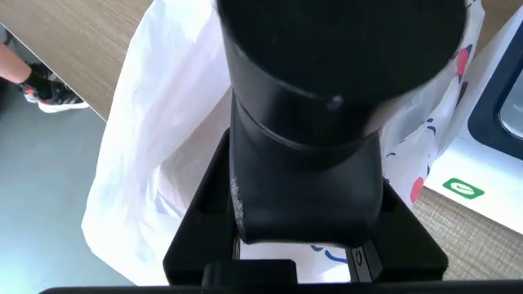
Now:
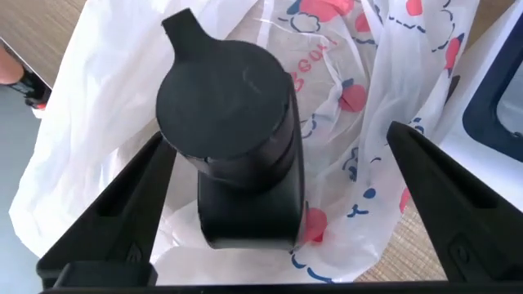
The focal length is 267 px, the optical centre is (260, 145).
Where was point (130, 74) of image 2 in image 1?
[168, 99]
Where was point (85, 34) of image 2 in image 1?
[132, 69]
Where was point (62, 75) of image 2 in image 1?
[115, 107]
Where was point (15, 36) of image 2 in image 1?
[66, 70]
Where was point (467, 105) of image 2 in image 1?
[471, 111]
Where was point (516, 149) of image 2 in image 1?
[520, 149]
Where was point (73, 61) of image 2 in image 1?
[124, 93]
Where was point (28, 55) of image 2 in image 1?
[77, 86]
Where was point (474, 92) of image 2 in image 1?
[477, 99]
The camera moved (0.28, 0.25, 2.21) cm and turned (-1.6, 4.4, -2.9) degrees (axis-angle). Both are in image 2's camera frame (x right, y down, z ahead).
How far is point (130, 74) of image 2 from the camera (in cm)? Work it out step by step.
Same point in image 1: (168, 99)
Lens distortion: small
With the camera's turn undone = (168, 99) rotated by (1.6, -4.4, 2.9) degrees = (147, 84)
Shift in x = 147 - 130 = 17 px
Pixels from centre = 147 - 260 = -113 px
Depth = (focal length * move right - pixels from centre * move ahead) / shift = (267 * 0.28 - (-113) * 2.21) / 17 = (74.76 - (-249.73)) / 17 = 324.49 / 17 = 19.1 cm
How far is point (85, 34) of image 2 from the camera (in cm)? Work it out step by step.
Same point in image 1: (132, 69)
Lens distortion: small
With the camera's turn undone = (132, 69) rotated by (1.6, -4.4, 2.9) degrees = (109, 50)
Shift in x = 109 - 85 = 24 px
Pixels from centre = 109 - 260 = -151 px
Depth = (focal length * move right - pixels from centre * move ahead) / shift = (267 * 0.28 - (-151) * 2.21) / 24 = (74.76 - (-333.71)) / 24 = 408.47 / 24 = 17.0 cm
